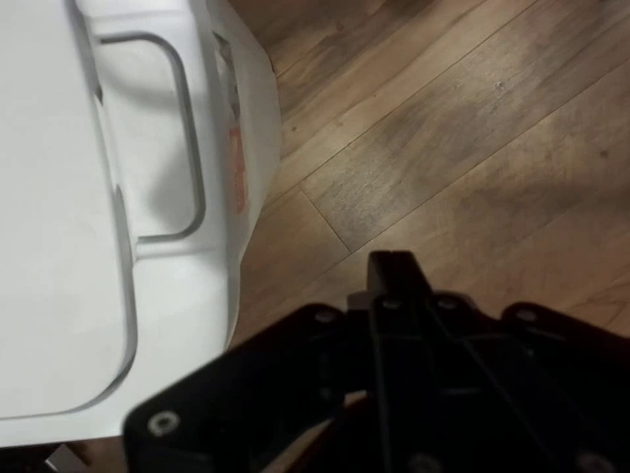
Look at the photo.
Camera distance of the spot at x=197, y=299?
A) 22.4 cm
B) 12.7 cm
A)
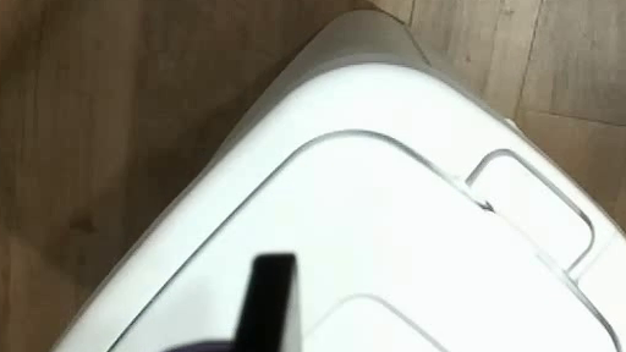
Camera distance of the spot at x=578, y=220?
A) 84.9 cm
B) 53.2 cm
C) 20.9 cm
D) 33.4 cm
B)
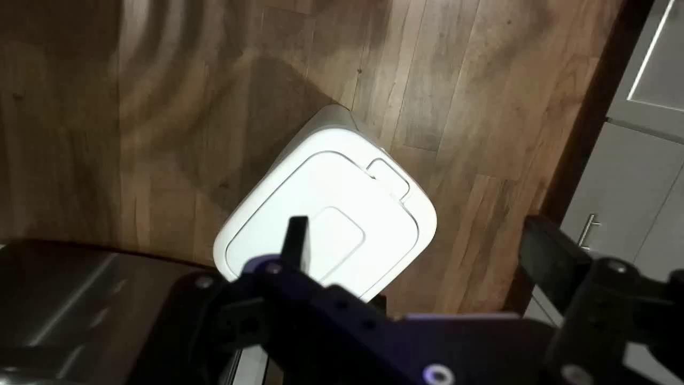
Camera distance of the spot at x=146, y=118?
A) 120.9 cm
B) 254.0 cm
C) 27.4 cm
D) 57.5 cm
A)
